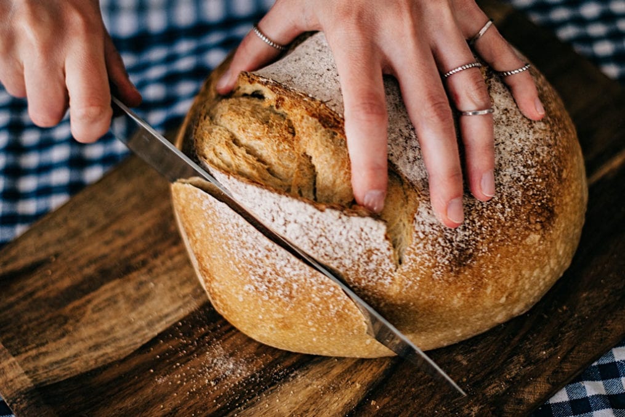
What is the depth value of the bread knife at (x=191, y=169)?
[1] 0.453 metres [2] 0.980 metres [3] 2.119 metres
1
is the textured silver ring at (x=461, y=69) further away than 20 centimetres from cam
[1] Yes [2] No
1
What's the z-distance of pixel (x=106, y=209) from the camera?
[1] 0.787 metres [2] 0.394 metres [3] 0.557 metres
3
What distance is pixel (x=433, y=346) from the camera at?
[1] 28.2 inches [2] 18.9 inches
2
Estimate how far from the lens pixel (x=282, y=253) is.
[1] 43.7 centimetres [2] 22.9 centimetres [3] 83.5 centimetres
1
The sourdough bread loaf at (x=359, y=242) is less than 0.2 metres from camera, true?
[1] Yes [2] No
2
